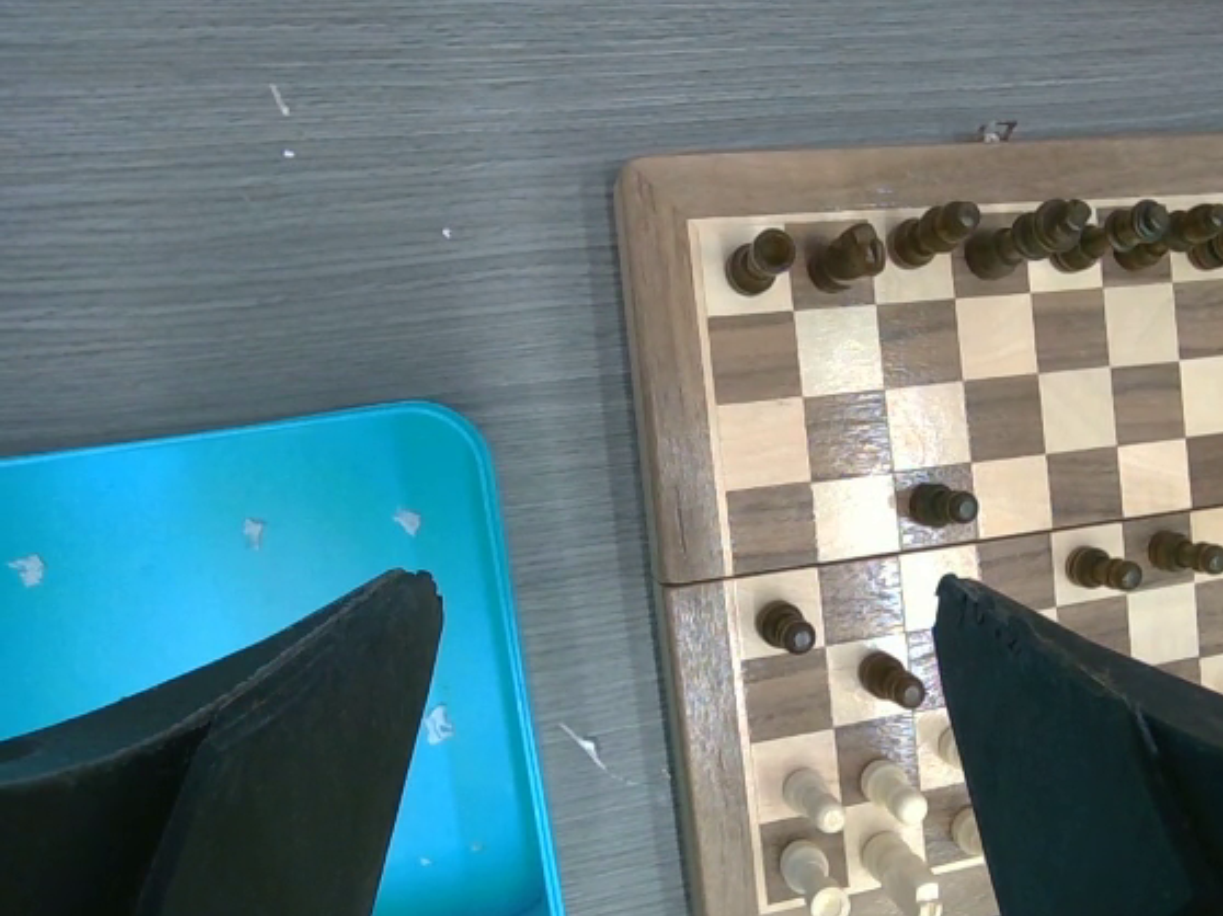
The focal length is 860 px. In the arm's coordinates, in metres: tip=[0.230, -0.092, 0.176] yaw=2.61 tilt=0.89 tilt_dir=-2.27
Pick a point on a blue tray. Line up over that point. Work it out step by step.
Blue tray: at (154, 557)
Going straight down, the gripper lands at: (597, 537)
Offset right in the picture ≈ -0.144 m
Offset up in the picture ≈ -0.004 m
Picture right, in the arm's axes = (cos(yaw), sin(yaw)) = (cos(2.61), sin(2.61)) = (-0.862, 0.507)
Picture up, in the arm's axes = (-sin(yaw), cos(yaw)) = (-0.507, -0.862)
Move = offset right × picture right + offset up × picture up = -0.144 × (-0.862, 0.507) + (-0.004) × (-0.507, -0.862) = (0.126, -0.070) m
Target = tip + move = (0.230, -0.092) + (0.126, -0.070) = (0.356, -0.162) m
Distance to move = √(0.126² + (-0.070)²) = 0.144 m
Lined up before the move (within 0.02 m)? 0.144 ≥ 0.02, so no
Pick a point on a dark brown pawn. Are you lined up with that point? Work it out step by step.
Dark brown pawn: at (884, 678)
Going straight down, the gripper lands at: (597, 537)
Offset right in the picture ≈ 0.096 m
Offset up in the picture ≈ -0.048 m
Picture right, in the arm's axes = (cos(yaw), sin(yaw)) = (cos(2.61), sin(2.61)) = (-0.862, 0.507)
Picture up, in the arm's axes = (-sin(yaw), cos(yaw)) = (-0.507, -0.862)
Move = offset right × picture right + offset up × picture up = 0.096 × (-0.862, 0.507) + (-0.048) × (-0.507, -0.862) = (-0.058, 0.090) m
Target = tip + move = (0.230, -0.092) + (-0.058, 0.090) = (0.172, -0.002) m
Distance to move = √((-0.058)² + 0.090²) = 0.107 m
Lined up (within 0.02 m)? 0.107 ≥ 0.02, so no
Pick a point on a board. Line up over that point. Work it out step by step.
Board: at (1112, 406)
Going straight down, the gripper lands at: (597, 537)
Offset right in the picture ≈ 0.190 m
Offset up in the picture ≈ 0.048 m
Picture right, in the arm's axes = (cos(yaw), sin(yaw)) = (cos(2.61), sin(2.61)) = (-0.862, 0.507)
Picture up, in the arm's axes = (-sin(yaw), cos(yaw)) = (-0.507, -0.862)
Move = offset right × picture right + offset up × picture up = 0.190 × (-0.862, 0.507) + 0.048 × (-0.507, -0.862) = (-0.188, 0.055) m
Target = tip + move = (0.230, -0.092) + (-0.188, 0.055) = (0.042, -0.037) m
Distance to move = √((-0.188)² + 0.055²) = 0.196 m
Lined up before the move (within 0.02 m)? 0.196 ≥ 0.02, so no
